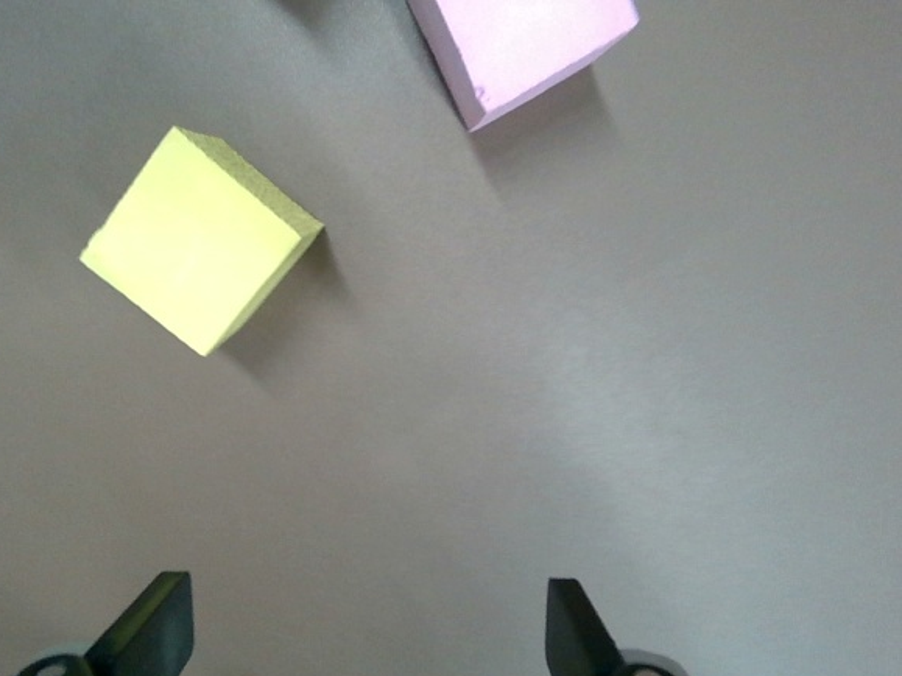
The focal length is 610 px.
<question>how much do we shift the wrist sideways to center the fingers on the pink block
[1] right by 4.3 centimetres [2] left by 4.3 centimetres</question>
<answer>[1] right by 4.3 centimetres</answer>
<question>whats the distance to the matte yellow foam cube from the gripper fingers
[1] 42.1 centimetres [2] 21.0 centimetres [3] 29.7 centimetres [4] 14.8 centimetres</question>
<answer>[4] 14.8 centimetres</answer>
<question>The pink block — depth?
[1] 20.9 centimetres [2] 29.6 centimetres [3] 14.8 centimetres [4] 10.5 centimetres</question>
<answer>[1] 20.9 centimetres</answer>
